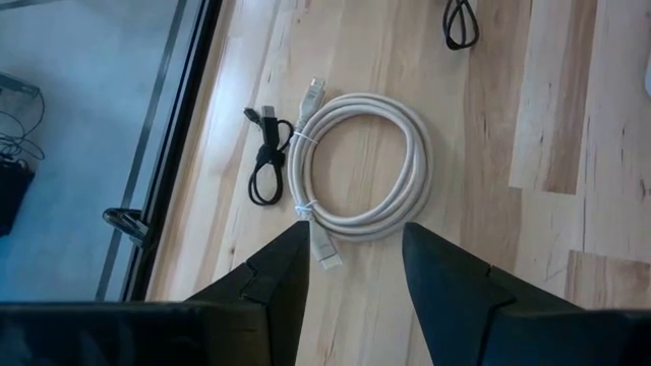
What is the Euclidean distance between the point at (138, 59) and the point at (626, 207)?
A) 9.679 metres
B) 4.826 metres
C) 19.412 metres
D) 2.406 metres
D
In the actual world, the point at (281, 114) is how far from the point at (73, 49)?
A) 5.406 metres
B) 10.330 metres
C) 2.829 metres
C
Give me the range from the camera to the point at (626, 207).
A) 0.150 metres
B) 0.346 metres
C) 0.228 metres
C
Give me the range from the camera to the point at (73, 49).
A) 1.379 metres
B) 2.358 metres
B
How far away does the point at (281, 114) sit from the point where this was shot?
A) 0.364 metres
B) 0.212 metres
A
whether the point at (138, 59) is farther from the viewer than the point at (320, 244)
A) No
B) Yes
B
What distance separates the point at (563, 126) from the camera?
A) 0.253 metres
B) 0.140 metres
A
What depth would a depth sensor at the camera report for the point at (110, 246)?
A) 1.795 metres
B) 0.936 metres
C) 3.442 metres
A
